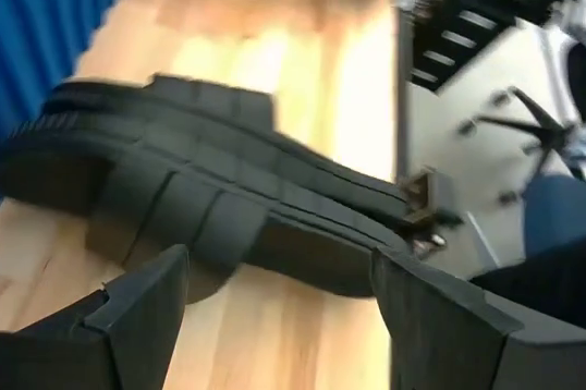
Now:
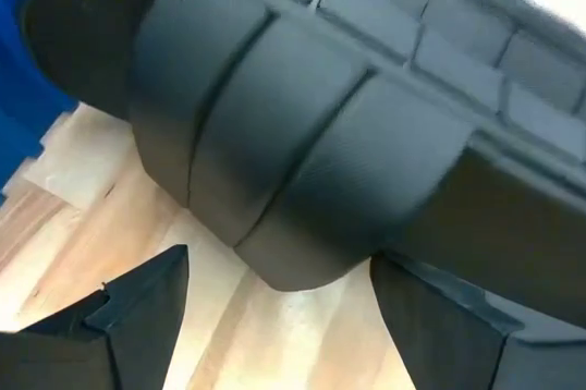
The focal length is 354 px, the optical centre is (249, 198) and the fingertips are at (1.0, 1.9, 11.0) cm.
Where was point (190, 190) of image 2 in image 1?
[130, 252]
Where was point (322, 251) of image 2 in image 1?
[210, 275]
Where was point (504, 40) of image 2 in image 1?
[276, 158]
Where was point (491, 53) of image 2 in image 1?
[271, 166]
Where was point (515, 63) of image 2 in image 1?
[284, 170]
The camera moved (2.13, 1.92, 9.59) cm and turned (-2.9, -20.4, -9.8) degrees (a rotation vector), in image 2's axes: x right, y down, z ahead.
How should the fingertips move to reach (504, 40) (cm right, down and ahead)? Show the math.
Same point in image 1: (276, 158)
Lens distortion: small
With the camera's turn undone = (276, 158) rotated by (2.9, 20.4, 9.8) degrees = (422, 152)
Disparity in y = 152 − 40 = 112 px
Pixels from centre = 152 − 198 = -46 px
Depth = (focal length × move down − pixels from centre × move ahead) ÷ disparity = (354 × 1.92 − (-46) × 9.59) ÷ 112 = (679.68 − (-441.14)) ÷ 112 = 1120.82 ÷ 112 = 10.0 cm
Right of the camera = (x − centre x) × depth ÷ focal length = (504 − 249) × 10.0 ÷ 354 = 7.2 cm
Down from the camera = (y − centre y) × depth ÷ focal length = (40 − 198) × 10.0 ÷ 354 = -4.5 cm
From the fingertips = (right, down, depth) − fingertips = (7.2, -4.5, 10.0) − (1.0, 1.9, 11.0) = (6.2, -6.4, -1.0) cm
Between the fingers? no
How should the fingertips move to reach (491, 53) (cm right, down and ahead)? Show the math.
Same point in image 1: (271, 166)
Lens distortion: small
With the camera's turn undone = (271, 166) rotated by (2.9, 20.4, 9.8) degrees = (414, 160)
Disparity in y = 160 − 53 = 107 px
Pixels from centre = 160 − 198 = -38 px
Depth = (focal length × move down − pixels from centre × move ahead) ÷ disparity = (354 × 1.92 − (-38) × 9.59) ÷ 107 = (679.68 − (-364.42)) ÷ 107 = 1044.1 ÷ 107 = 9.8 cm
Right of the camera ≈ 6.9 cm
Down from the camera ≈ -4.0 cm
From the fingertips = (right, down, depth) − fingertips = (6.9, -4.0, 9.8) − (1.0, 1.9, 11.0) = (5.9, -5.9, -1.2) cm
Between the fingers? no
